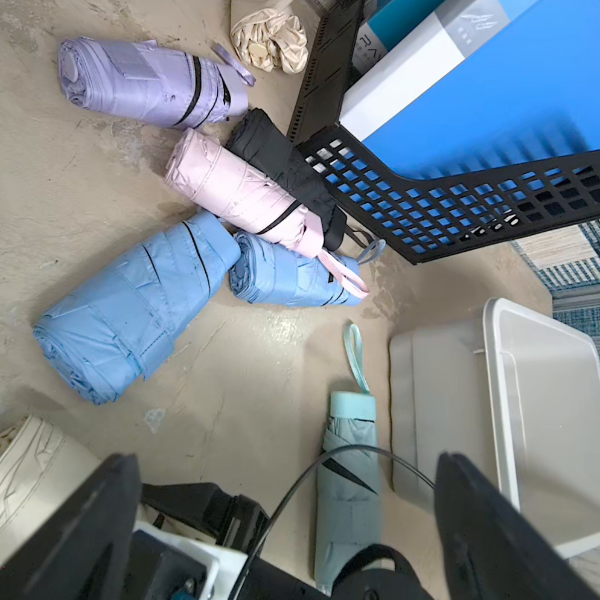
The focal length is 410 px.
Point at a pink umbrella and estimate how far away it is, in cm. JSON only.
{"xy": [207, 172], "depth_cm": 33.0}
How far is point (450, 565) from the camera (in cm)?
9.1
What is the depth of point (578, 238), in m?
0.79
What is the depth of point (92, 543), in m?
0.07
